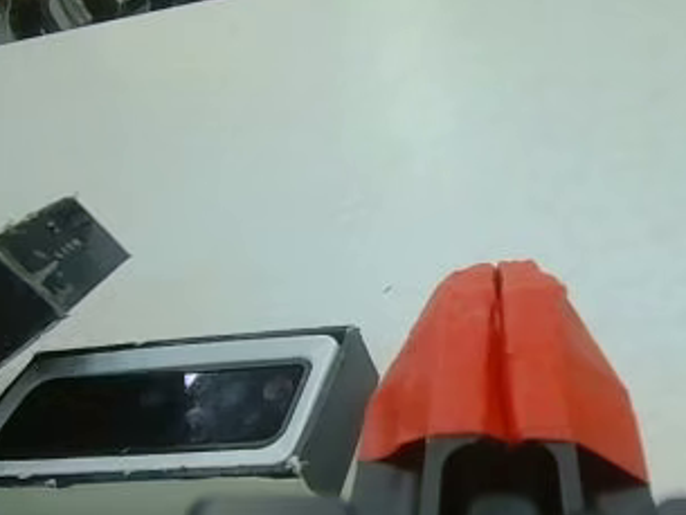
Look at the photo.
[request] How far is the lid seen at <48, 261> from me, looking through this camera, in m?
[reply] roughly 0.207 meters
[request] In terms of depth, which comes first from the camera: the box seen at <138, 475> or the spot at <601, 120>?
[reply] the box seen at <138, 475>
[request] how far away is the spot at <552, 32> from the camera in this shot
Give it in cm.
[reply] roughly 38.0 centimeters
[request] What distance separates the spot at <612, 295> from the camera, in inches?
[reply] roughly 7.1 inches
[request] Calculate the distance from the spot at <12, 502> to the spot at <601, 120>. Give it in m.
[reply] roughly 0.239 meters
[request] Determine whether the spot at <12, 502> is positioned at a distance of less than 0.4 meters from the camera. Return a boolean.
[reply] true
